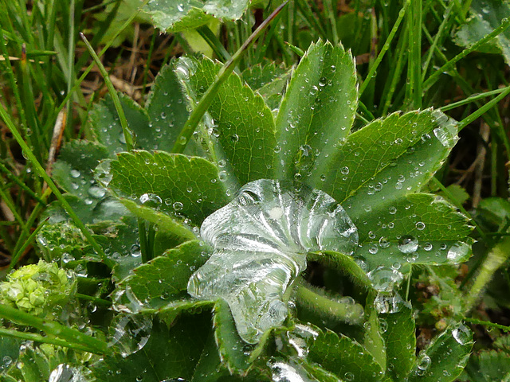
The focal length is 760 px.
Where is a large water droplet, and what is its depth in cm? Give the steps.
Pixel: (266, 249)
Endpoints: (215, 298), (322, 192)
Apparent size = √((322 − 215)² + (298 − 192)²) = 151 px
True size ≈ 2.7 cm
Depth = focal length × true size / apparent size = 760 × 2.7 / 151 = 13.6 cm
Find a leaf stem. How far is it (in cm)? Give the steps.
Pixel: (327, 305)
Endpoints: (294, 290), (362, 321)
Apparent size = √((362 − 294)² + (321 − 290)²) = 75 px
True size ≈ 1.4 cm
Depth = focal length × true size / apparent size = 760 × 1.4 / 75 = 14.2 cm
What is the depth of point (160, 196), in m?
0.135
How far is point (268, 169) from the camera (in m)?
0.141
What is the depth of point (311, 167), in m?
0.141
